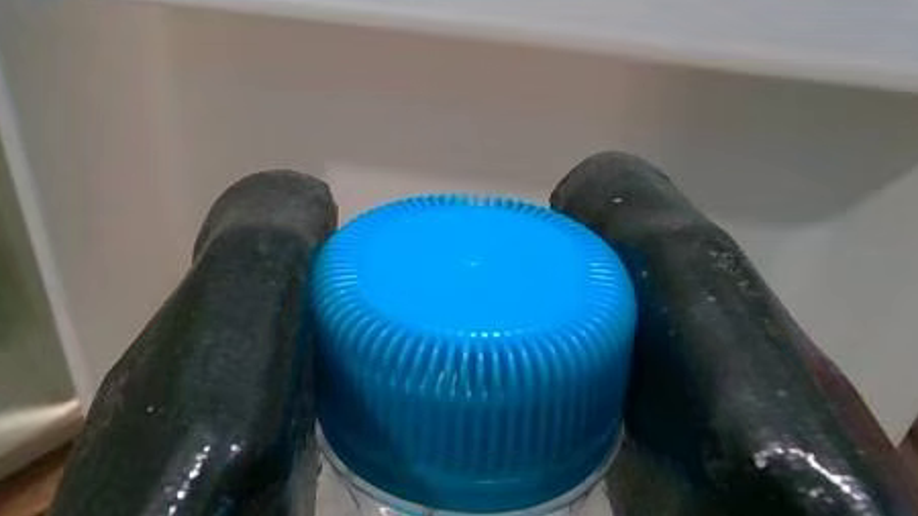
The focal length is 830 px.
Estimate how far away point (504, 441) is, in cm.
6.6
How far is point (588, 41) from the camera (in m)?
0.25
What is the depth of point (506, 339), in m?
0.07
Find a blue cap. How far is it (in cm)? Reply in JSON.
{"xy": [478, 315], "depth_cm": 6.9}
